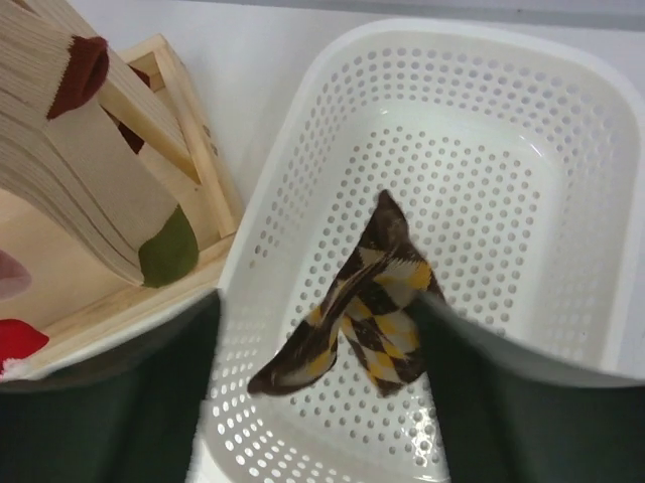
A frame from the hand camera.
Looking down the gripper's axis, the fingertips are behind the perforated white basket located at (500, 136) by 8.3 in.
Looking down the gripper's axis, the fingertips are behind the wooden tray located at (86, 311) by 3.2 in.
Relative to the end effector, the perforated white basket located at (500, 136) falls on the right.
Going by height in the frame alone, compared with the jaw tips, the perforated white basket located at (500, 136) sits higher.
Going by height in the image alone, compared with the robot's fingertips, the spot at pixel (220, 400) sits lower.
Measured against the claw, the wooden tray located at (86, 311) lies left.
